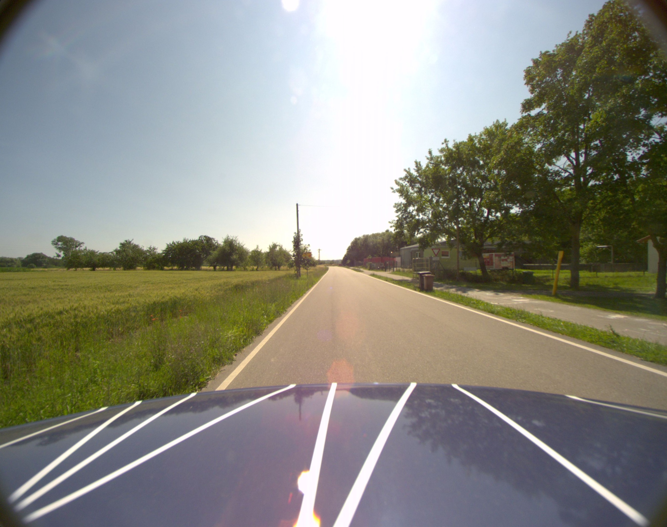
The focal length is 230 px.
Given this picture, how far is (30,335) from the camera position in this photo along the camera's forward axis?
149 inches

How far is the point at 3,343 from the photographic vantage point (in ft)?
11.5

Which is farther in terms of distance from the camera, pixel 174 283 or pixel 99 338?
pixel 174 283

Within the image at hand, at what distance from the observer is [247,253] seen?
54.3 metres

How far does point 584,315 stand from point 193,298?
1203 centimetres

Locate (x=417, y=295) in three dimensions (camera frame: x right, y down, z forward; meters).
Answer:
(4.21, 1.47, 11.97)

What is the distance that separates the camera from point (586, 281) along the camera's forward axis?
58.9ft

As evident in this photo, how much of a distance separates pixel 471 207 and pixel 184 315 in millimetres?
23524

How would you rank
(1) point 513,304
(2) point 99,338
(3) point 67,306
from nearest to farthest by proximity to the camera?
(2) point 99,338 < (3) point 67,306 < (1) point 513,304

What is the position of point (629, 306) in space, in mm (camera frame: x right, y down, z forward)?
(11076, 1515, 8799)

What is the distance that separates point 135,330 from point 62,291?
41.1 feet

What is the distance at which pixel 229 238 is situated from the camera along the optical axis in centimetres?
5447

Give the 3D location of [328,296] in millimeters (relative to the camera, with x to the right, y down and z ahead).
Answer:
(-321, 1602, 12188)

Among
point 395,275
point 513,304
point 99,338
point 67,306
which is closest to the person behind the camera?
point 99,338

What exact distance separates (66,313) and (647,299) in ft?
64.2

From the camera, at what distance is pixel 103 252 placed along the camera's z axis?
54814mm

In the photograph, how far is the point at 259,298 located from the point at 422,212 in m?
23.3

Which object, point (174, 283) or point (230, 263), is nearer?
point (174, 283)

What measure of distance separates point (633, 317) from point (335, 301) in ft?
30.3

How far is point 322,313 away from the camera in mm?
8032

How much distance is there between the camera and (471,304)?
8549mm

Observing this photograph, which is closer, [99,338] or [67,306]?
[99,338]

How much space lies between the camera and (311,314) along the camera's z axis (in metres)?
7.98
